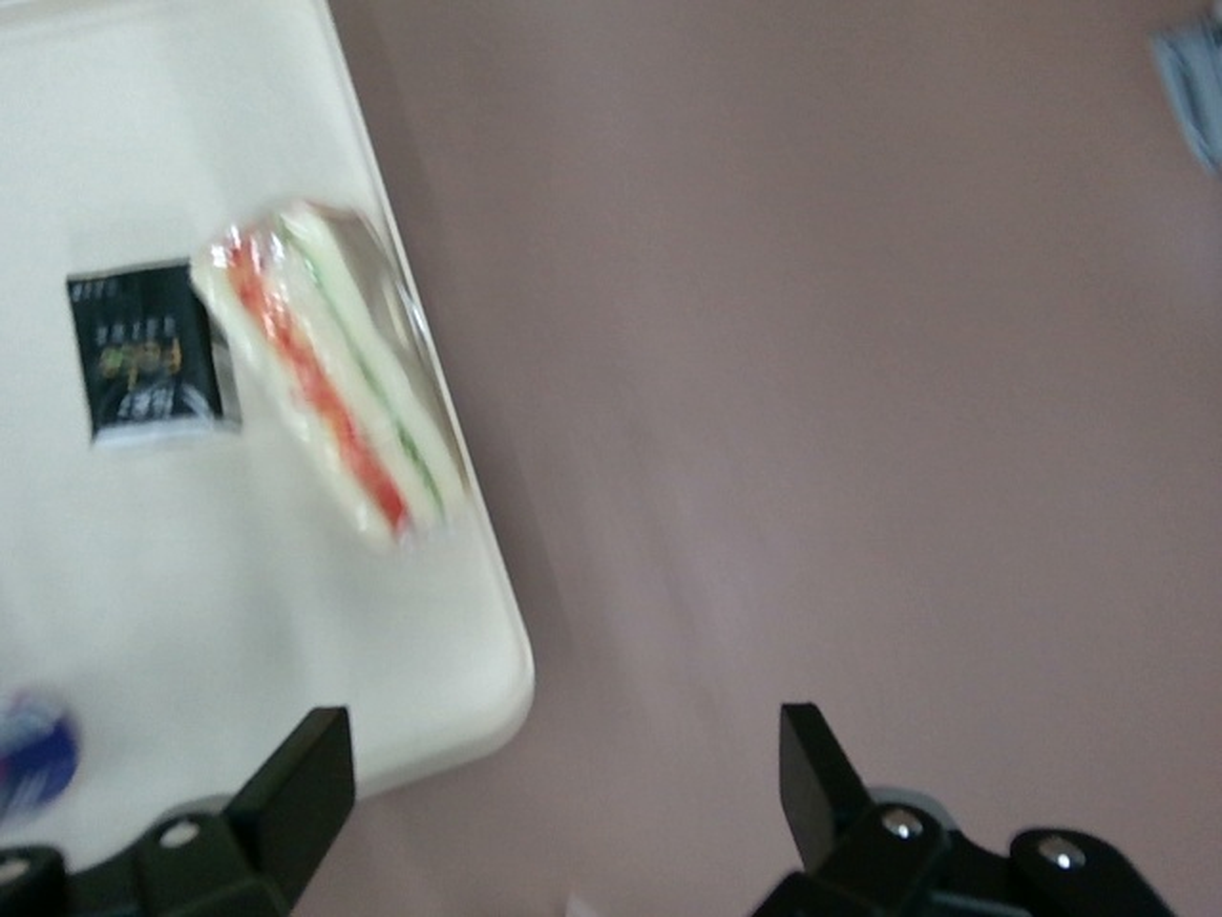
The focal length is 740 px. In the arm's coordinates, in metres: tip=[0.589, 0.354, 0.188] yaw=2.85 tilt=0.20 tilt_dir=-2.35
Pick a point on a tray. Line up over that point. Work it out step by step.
Tray: pixel (193, 597)
Spot straight below the gripper: (563, 595)
Error right in the image ≈ -0.165 m
Error up in the image ≈ 0.004 m
Image right, in the arm's axes = (cos(yaw), sin(yaw)) = (cos(2.85), sin(2.85)) = (-0.958, 0.287)
Image up, in the arm's axes = (-sin(yaw), cos(yaw)) = (-0.287, -0.958)
Move = error right · image right + error up · image up = -0.165 · (-0.958, 0.287) + 0.004 · (-0.287, -0.958) = (0.157, -0.051) m
New position = tip + move = (0.589, 0.354) + (0.157, -0.051) = (0.746, 0.303) m
Distance to move = √(0.157² + (-0.051)²) = 0.165 m
Lined up already (within 0.02 m)? 0.165 ≥ 0.02, so no
